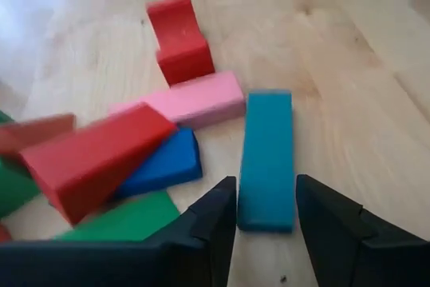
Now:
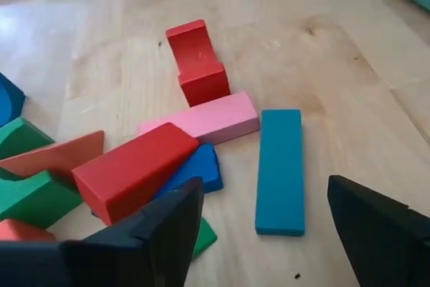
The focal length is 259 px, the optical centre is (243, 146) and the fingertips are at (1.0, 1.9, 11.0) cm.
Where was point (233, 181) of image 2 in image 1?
[214, 169]
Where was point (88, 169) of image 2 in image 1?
[41, 154]
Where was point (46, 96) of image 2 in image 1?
[15, 76]
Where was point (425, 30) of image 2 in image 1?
out of view
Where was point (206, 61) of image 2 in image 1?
[189, 39]
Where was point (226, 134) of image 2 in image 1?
[208, 118]
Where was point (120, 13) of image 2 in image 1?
out of view
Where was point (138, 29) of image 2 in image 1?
[121, 8]
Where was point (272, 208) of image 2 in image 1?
[257, 202]
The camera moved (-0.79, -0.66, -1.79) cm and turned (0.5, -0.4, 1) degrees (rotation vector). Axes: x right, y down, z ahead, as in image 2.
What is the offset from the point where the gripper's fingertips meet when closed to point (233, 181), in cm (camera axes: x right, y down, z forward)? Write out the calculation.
Same point in image 1: (214, 169)
Lens distortion: small
Without the rotation = (214, 169) rotated by (-0.5, 0.4, -1) degrees = (216, 172)
Parallax in x = 216 - 233 = -17 px
Pixels from centre = 216 - 243 = -27 px
Depth = (focal length × move right - pixels from centre × move ahead) / parallax = (259 × (-0.79) - (-27) × (-1.79)) / (-17) = (-204.61 - 48.33) / (-17) = -252.94 / (-17) = 14.9 cm
Right of the camera = (x - centre x) × depth / focal length = (233 - 243) × 14.9 / 259 = -0.6 cm
Down from the camera = (y - centre y) × depth / focal length = (181 - 146) × 14.9 / 259 = 2.0 cm
From the fingertips = (right, down, depth) - fingertips = (-0.6, 2.0, 14.9) - (1.0, 1.9, 11.0) = (-1.6, 0.1, 3.9) cm
Is that point where the fingertips would close? no
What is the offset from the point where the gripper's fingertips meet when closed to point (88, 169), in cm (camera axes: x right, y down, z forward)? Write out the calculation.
Same point in image 1: (41, 154)
Lens distortion: small
Without the rotation = (41, 154) rotated by (-0.5, 0.4, -1) degrees = (44, 160)
Parallax in x = 44 - 88 = -44 px
Pixels from centre = 44 - 243 = -199 px
Depth = (focal length × move right - pixels from centre × move ahead) / parallax = (259 × (-0.79) - (-199) × (-1.79)) / (-44) = (-204.61 - 356.21) / (-44) = -560.82 / (-44) = 12.7 cm
Right of the camera = (x - centre x) × depth / focal length = (88 - 243) × 12.7 / 259 = -7.6 cm
Down from the camera = (y - centre y) × depth / focal length = (169 - 146) × 12.7 / 259 = 1.1 cm
From the fingertips = (right, down, depth) - fingertips = (-7.6, 1.1, 12.7) - (1.0, 1.9, 11.0) = (-8.6, -0.8, 1.7) cm
Is that point where the fingertips would close? no
